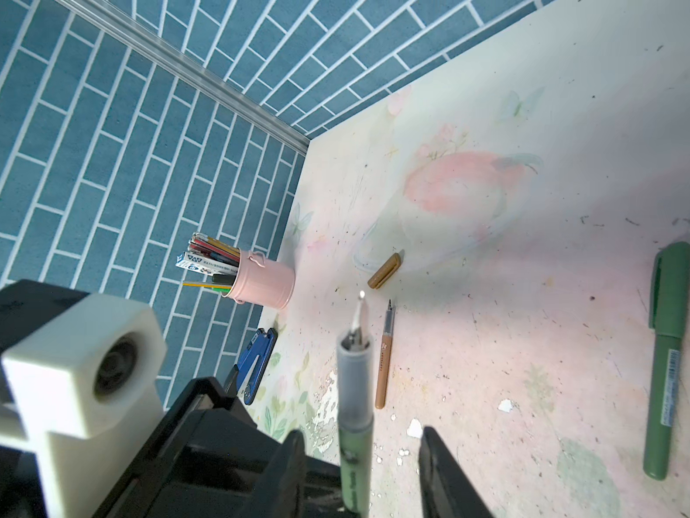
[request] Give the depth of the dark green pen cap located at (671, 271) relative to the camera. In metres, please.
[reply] Approximately 0.192 metres.
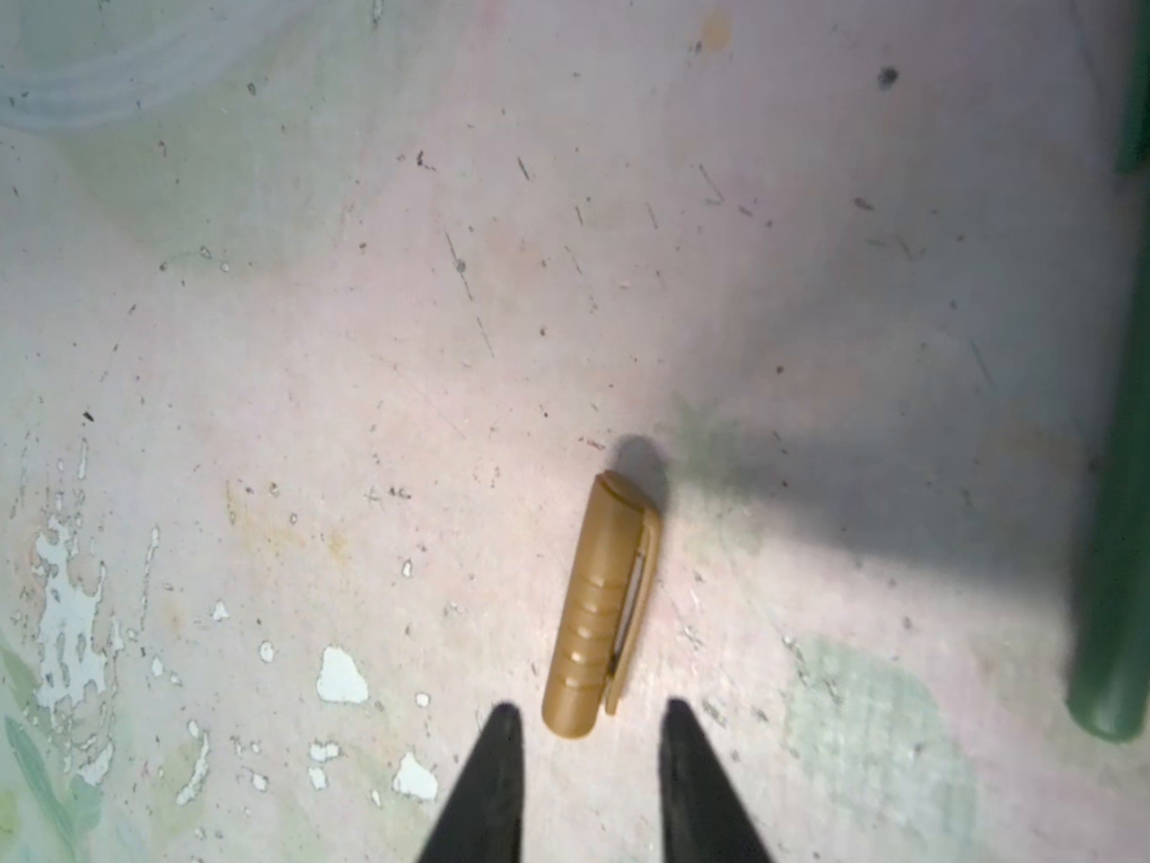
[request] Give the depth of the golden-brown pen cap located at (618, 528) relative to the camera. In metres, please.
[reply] Approximately 0.127 metres.
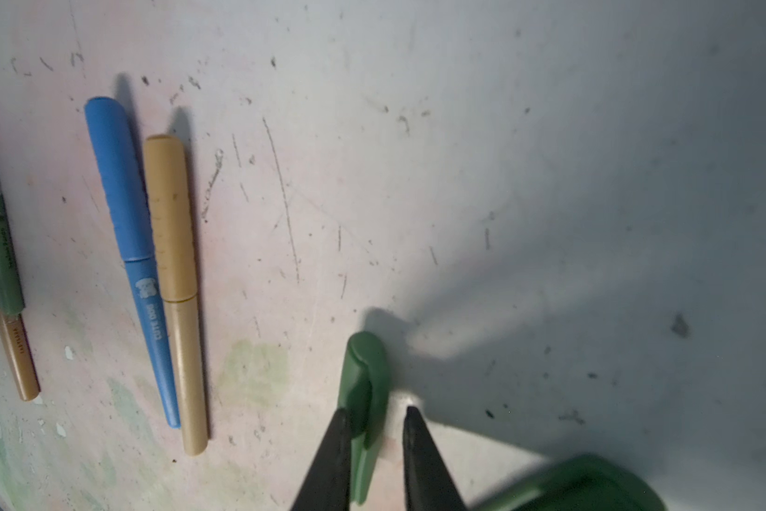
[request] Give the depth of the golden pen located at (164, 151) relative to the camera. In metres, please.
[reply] Approximately 0.109 metres.
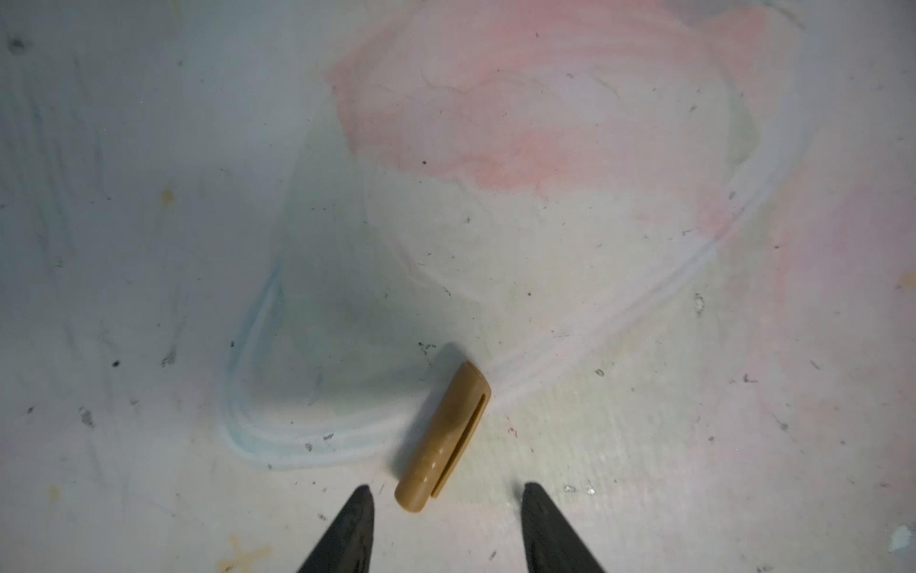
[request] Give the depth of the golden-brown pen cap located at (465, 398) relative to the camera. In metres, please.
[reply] Approximately 0.124 metres.
